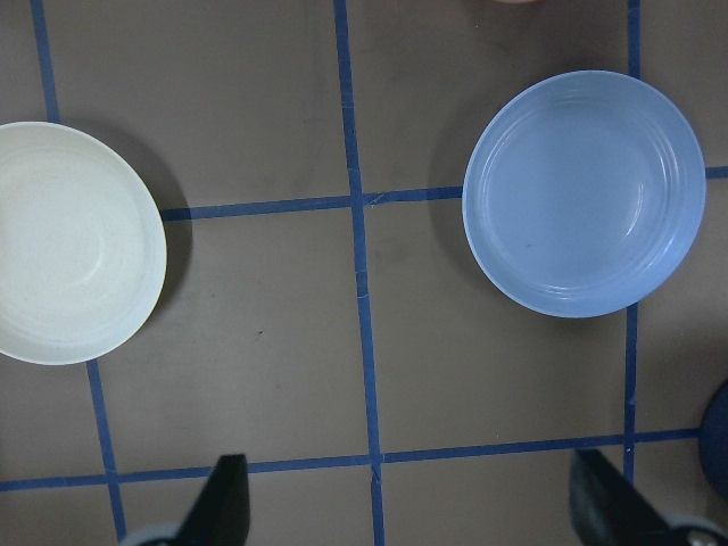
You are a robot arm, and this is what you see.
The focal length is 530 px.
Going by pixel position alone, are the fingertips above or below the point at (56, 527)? above
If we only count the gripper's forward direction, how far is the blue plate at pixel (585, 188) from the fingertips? 0.302 m
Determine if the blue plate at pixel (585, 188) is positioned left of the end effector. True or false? false
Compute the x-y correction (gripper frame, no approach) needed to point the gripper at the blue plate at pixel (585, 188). 0.175 m right, then 0.104 m up
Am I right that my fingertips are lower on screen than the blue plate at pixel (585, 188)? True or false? true
